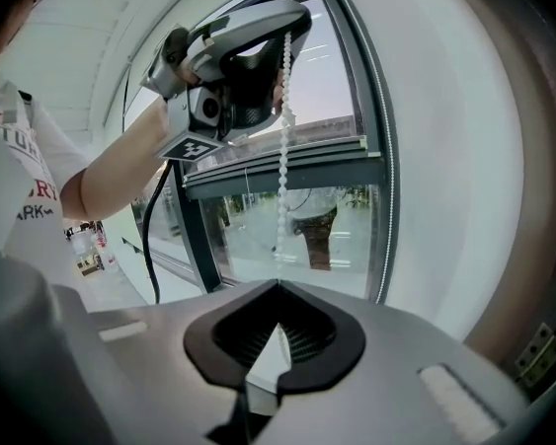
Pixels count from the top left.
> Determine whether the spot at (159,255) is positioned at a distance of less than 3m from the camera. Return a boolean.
true
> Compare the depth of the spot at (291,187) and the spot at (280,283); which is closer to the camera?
the spot at (280,283)
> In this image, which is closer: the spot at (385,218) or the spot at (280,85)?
the spot at (280,85)
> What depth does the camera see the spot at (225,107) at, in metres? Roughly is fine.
0.12m
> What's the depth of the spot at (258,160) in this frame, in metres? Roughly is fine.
0.47m
